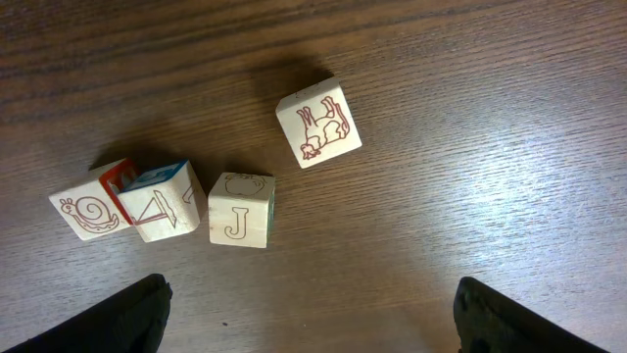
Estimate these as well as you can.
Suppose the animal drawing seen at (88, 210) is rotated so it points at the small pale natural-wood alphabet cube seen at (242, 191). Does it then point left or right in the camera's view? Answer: Right.
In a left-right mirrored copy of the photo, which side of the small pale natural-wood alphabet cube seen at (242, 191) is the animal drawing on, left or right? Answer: Right.
